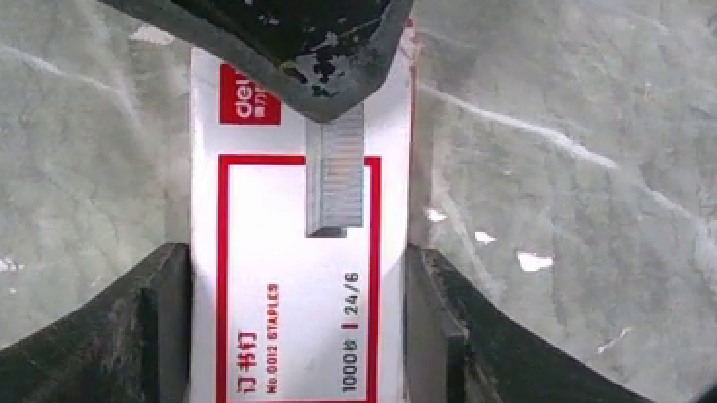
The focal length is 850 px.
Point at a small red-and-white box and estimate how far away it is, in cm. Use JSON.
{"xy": [293, 351], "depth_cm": 14.1}
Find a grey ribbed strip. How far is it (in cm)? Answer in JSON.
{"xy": [338, 176], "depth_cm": 14.0}
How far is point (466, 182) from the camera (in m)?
0.159
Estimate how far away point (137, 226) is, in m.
0.153
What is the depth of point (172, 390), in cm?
11.9
